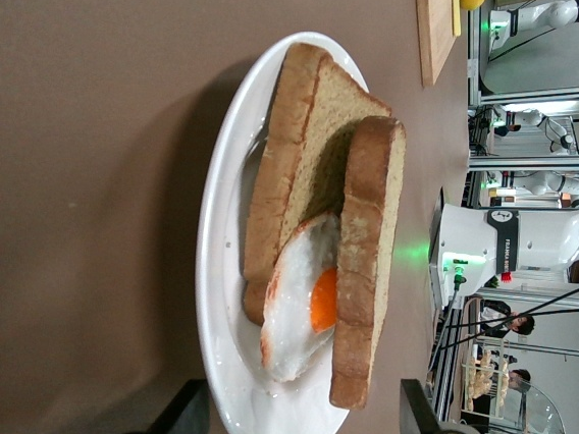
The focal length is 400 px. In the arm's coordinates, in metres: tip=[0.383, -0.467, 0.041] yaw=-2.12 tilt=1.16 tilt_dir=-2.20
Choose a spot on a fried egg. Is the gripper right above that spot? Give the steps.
Fried egg: pixel (301, 302)
Spot straight below the gripper: (249, 380)
Error right in the image ≈ 0.030 m
Error up in the image ≈ 0.029 m
Image right, in the arm's axes = (cos(yaw), sin(yaw)) = (cos(-2.12), sin(-2.12)) = (-0.522, -0.853)
Image up, in the arm's axes = (-sin(yaw), cos(yaw)) = (0.853, -0.522)
Move = error right × image right + error up × image up = 0.030 × (-0.522, -0.853) + 0.029 × (0.853, -0.522) = (0.009, -0.041) m
New position = tip + move = (0.383, -0.467) + (0.009, -0.041) = (0.392, -0.508) m
Distance to move = √(0.009² + (-0.041)²) = 0.042 m
Lined up (within 0.02 m)? 0.042 ≥ 0.02, so no
